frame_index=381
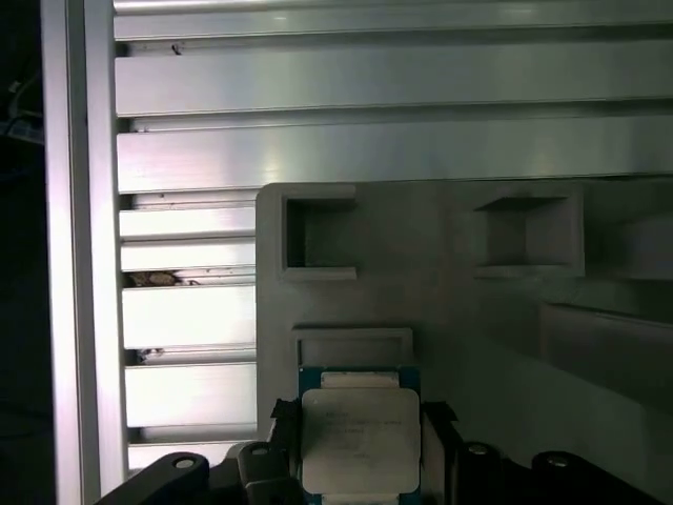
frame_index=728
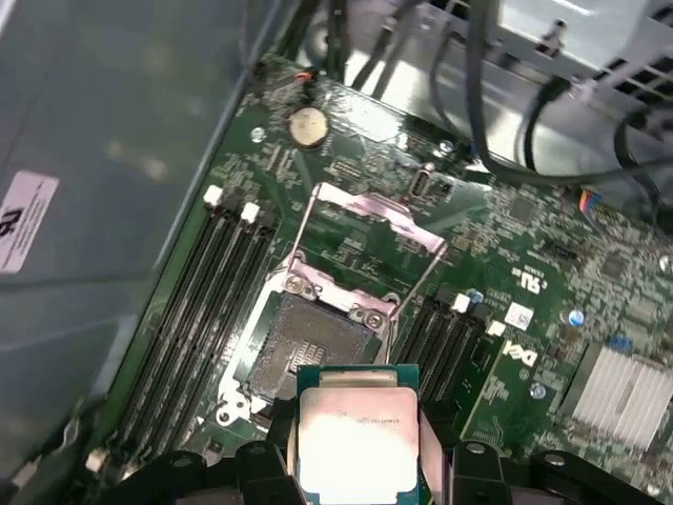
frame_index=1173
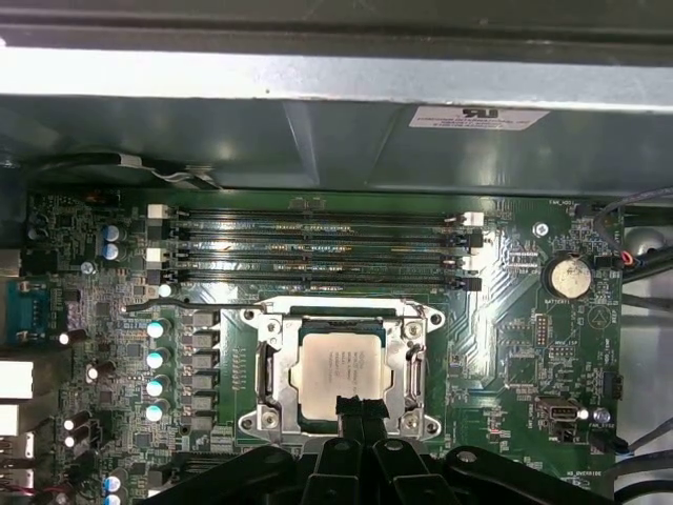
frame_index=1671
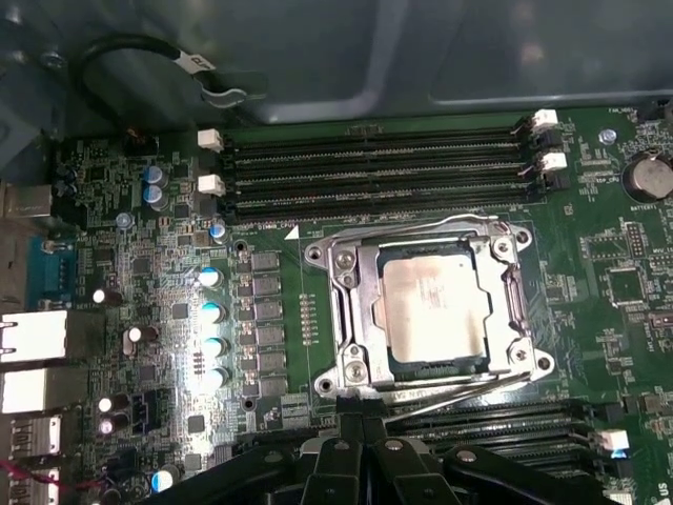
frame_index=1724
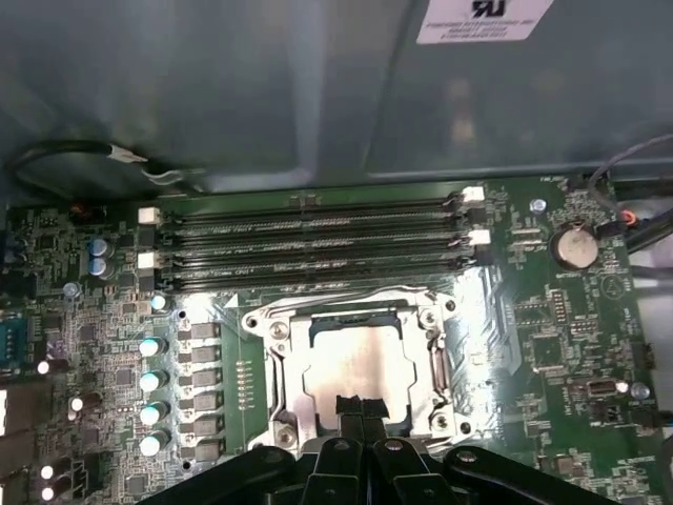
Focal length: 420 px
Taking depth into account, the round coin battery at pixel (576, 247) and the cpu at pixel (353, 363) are 124 mm apart.
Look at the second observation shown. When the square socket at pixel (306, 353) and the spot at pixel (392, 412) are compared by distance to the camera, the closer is the spot at pixel (392, 412).
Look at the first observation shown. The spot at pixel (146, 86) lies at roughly 212 mm from the camera.
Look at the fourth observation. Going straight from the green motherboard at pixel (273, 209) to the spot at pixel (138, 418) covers 100 mm.
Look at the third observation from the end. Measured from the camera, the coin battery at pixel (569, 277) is 207 mm away.
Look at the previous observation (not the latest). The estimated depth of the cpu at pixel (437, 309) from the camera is 175 mm.
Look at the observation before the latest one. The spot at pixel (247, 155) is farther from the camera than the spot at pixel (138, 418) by 27 mm.
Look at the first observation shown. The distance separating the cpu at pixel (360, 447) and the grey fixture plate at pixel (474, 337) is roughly 90 mm.
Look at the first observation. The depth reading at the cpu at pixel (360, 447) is 144 mm.
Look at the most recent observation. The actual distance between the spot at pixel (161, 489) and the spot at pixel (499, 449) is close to 154 mm.
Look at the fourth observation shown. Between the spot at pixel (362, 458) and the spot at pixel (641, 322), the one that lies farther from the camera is the spot at pixel (641, 322).
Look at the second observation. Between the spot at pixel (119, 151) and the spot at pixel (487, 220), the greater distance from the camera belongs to the spot at pixel (487, 220).
